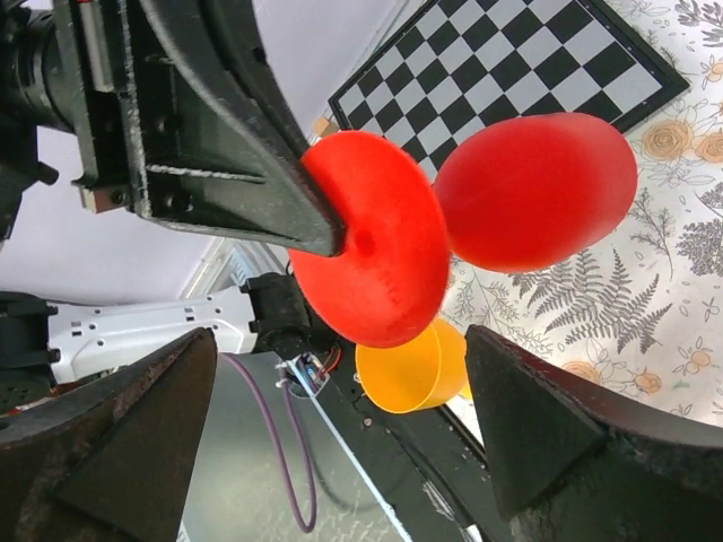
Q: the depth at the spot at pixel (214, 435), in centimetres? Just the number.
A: 75.2
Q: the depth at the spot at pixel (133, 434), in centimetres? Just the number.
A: 8.9
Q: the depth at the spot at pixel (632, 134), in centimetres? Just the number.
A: 47.7
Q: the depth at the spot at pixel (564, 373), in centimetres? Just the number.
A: 10.3
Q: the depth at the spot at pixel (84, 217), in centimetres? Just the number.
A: 69.4
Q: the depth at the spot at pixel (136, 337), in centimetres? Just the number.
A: 46.5
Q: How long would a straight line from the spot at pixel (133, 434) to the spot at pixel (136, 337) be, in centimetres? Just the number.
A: 41.6
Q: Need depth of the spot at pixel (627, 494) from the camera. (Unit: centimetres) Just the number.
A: 6.6
